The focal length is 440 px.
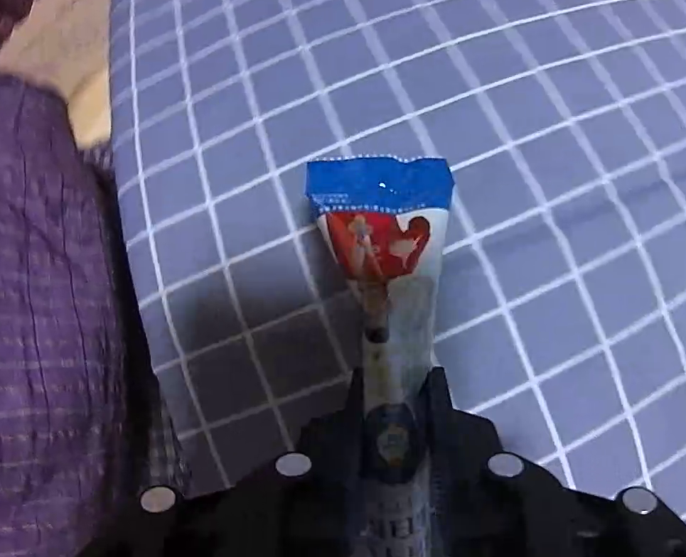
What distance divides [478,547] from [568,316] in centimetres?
8.9

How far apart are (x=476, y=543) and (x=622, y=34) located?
0.197 meters

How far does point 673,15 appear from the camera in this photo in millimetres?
137

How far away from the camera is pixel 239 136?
0.162 m

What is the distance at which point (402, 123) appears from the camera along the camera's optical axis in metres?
0.150

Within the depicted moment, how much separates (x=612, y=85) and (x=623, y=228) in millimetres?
61

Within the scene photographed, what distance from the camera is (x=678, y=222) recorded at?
0.401ft

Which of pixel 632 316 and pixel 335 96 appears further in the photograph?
pixel 335 96

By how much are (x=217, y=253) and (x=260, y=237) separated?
1.7cm

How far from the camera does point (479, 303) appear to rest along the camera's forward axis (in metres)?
0.133

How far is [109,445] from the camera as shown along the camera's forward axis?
6.71 inches

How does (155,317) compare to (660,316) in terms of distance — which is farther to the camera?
(155,317)

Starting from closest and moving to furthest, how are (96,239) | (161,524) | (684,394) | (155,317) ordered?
1. (161,524)
2. (684,394)
3. (155,317)
4. (96,239)

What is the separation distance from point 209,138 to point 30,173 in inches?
3.85

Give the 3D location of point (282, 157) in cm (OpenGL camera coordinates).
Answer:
(-2.3, 4.4, -15.6)

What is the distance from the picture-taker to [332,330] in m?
0.141

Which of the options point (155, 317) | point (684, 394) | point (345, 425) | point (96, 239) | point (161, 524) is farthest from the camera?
point (96, 239)

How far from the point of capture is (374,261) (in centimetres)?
10.1

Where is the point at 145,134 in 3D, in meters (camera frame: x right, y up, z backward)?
(-0.089, 0.063, -0.174)

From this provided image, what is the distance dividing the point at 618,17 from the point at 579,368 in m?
0.156

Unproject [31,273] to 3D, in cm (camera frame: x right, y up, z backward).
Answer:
(-13.4, 0.2, -15.3)

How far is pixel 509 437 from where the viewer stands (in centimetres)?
12.4

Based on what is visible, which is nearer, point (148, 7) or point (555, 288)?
point (555, 288)
